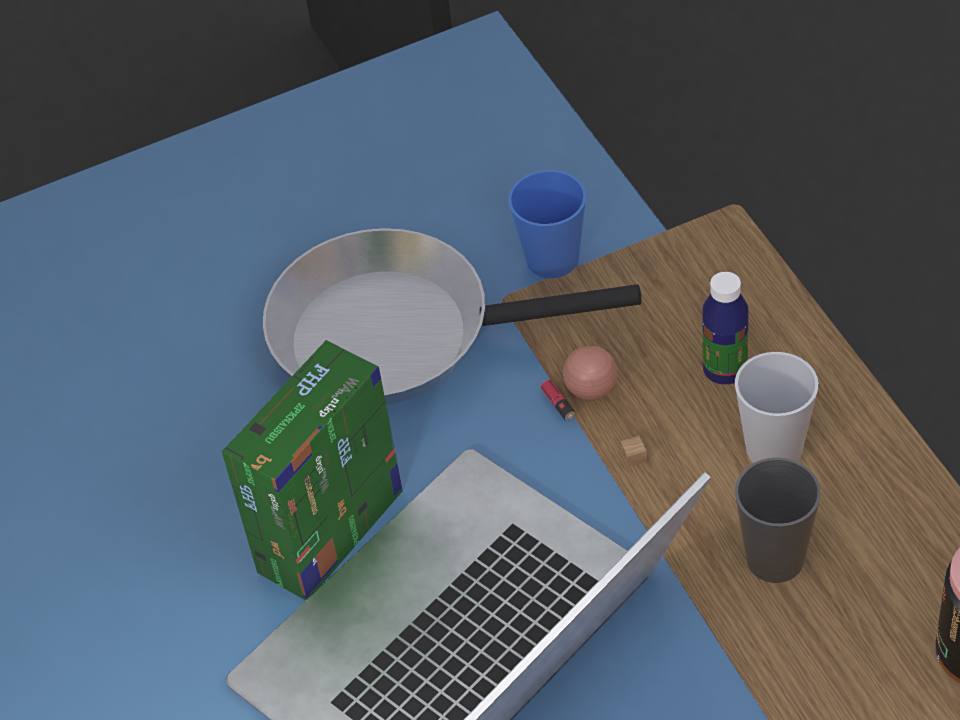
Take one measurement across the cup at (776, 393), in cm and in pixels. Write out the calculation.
Physical size ≈ 10.5 cm
Edges: (775, 352), (778, 457)
Size in the image = sqrt((778 - 775)^2 + (457 - 352)^2) = 105 px
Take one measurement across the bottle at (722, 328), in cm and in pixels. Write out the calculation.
Physical size ≈ 4.6 cm
Edges: (702, 328), (747, 328)
Size in the image = 747 - 702 = 45 px
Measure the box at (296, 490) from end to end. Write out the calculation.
Physical size ≈ 19.6 cm
Edges: (248, 543), (384, 397)
Size in the image = sqrt((384 - 248)^2 + (543 - 397)^2) = 200 px
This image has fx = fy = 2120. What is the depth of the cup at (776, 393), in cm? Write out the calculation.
Distance = focal length * physical size / size in the image = 2120 * 10.5 / 105 = 212.0 cm
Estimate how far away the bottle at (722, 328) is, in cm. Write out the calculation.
Distance = focal length * physical size / size in the image = 2120 * 4.6 / 45 = 216.7 cm
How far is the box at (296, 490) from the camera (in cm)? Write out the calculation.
Distance = focal length * physical size / size in the image = 2120 * 19.6 / 200 = 207.8 cm
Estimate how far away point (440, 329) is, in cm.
229.8
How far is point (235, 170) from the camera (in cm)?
248.9
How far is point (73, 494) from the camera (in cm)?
220.1
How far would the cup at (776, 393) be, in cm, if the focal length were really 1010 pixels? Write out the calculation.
Distance = focal length * physical size / size in the image = 1010 * 10.5 / 105 = 101.0 cm
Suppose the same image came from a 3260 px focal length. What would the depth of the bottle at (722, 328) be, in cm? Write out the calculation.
Distance = focal length * physical size / size in the image = 3260 * 4.6 / 45 = 333.2 cm
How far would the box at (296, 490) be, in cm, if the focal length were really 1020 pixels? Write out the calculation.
Distance = focal length * physical size / size in the image = 1020 * 19.6 / 200 = 100.0 cm
